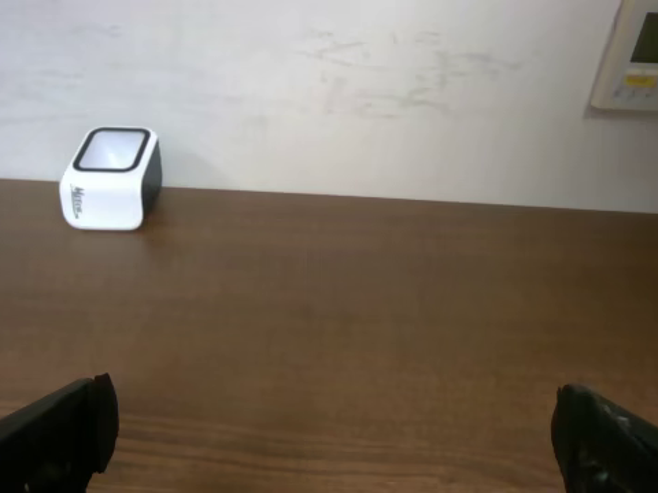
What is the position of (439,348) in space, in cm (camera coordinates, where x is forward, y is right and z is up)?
(36.5, 9.0, -8.4)

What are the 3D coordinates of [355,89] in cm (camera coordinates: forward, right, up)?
(55.8, 3.4, 19.7)

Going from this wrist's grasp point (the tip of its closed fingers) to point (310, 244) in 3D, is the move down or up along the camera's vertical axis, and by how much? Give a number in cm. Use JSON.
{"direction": "up", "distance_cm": 3.7}

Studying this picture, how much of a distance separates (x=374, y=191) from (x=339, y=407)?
37.6cm

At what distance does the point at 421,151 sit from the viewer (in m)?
0.596

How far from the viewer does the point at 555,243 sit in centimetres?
54.0

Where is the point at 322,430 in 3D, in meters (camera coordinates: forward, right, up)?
(0.290, -0.004, -0.120)

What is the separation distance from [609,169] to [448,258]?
0.956 feet

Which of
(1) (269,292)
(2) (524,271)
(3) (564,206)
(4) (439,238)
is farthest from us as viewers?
(3) (564,206)

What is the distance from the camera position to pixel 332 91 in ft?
1.836

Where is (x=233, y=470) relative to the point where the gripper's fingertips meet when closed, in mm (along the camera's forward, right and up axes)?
(168, -55, -99)

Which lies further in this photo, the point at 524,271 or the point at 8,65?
the point at 8,65

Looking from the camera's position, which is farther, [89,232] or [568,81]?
[568,81]

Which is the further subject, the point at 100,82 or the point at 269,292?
the point at 100,82

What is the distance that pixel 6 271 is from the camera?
42.6 centimetres

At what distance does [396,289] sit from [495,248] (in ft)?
0.518

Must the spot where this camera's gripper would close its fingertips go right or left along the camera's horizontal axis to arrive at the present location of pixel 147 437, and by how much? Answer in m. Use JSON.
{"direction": "left", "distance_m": 0.114}

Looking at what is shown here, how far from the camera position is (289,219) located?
1.827 ft

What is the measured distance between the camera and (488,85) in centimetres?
55.0

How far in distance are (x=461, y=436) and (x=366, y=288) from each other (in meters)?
0.173

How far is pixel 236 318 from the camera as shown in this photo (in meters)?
0.385

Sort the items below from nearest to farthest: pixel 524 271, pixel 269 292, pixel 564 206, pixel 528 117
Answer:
1. pixel 269 292
2. pixel 524 271
3. pixel 528 117
4. pixel 564 206

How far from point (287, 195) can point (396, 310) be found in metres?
0.281

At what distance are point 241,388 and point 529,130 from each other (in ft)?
1.589

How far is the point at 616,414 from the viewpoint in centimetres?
7.8

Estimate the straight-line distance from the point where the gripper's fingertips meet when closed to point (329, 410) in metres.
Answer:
0.223

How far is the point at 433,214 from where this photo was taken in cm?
59.4
